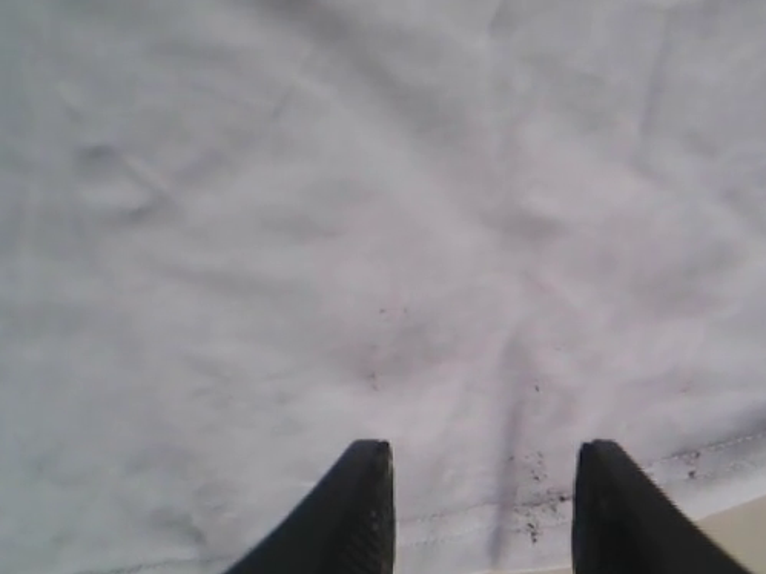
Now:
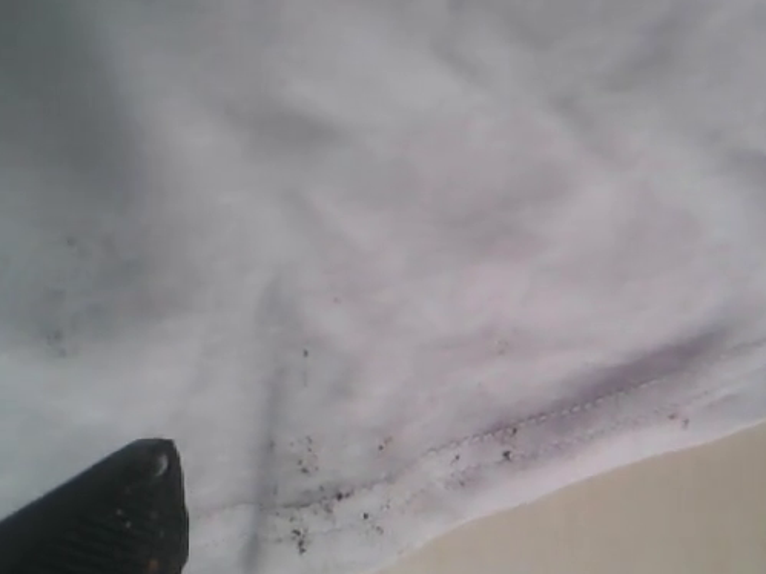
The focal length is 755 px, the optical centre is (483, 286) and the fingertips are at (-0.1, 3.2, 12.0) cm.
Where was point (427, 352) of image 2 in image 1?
[627, 389]
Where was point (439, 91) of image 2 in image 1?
[633, 190]
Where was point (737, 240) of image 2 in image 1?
out of view
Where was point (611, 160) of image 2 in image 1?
out of view
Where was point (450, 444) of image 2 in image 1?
[645, 463]
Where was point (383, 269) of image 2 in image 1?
[592, 324]
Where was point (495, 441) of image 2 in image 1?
[682, 462]
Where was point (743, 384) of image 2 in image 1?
out of view
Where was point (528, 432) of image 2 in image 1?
[709, 456]
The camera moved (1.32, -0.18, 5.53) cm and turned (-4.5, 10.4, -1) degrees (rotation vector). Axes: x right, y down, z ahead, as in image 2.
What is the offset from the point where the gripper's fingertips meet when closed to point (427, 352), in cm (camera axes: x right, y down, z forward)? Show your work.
In image 1: (627, 389)
Lens distortion: small
With the camera's turn undone = (627, 389) rotated by (4.5, -10.4, 1) degrees = (486, 329)
Disparity in x = 486 - 427 = 59 px
Pixels from centre = 486 - 483 = 3 px
Depth = (focal length * move right - pixels from centre * move ahead) / disparity = (755 * 1.32 - 3 * 5.53) / 59 = (996.6 - 16.59) / 59 = 980.01 / 59 = 16.6 cm
Right of the camera = (x - centre x) * depth / focal length = (427 - 483) * 16.6 / 755 = -1.2 cm
Down from the camera = (y - centre y) * depth / focal length = (352 - 286) * 16.6 / 755 = 1.5 cm
Offset = (right, down, depth) - fingertips = (-1.2, 1.5, 16.6) - (-0.1, 3.2, 12.0) = (-1.1, -1.7, 4.6) cm
Between the fingers? no
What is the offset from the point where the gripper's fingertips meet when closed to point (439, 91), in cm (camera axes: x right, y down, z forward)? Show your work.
In image 1: (633, 190)
Lens distortion: small
With the camera's turn undone = (633, 190) rotated by (4.5, -10.4, 1) degrees = (497, 133)
Disparity in x = 497 - 439 = 58 px
Pixels from centre = 497 - 483 = 14 px
Depth = (focal length * move right - pixels from centre * move ahead) / disparity = (755 * 1.32 - 14 * 5.53) / 58 = (996.6 - 77.42) / 58 = 919.18 / 58 = 15.8 cm
Right of the camera = (x - centre x) * depth / focal length = (439 - 483) * 15.8 / 755 = -0.9 cm
Down from the camera = (y - centre y) * depth / focal length = (91 - 286) * 15.8 / 755 = -4.1 cm
Offset = (right, down, depth) - fingertips = (-0.9, -4.1, 15.8) - (-0.1, 3.2, 12.0) = (-0.8, -7.3, 3.8) cm
Between the fingers? no
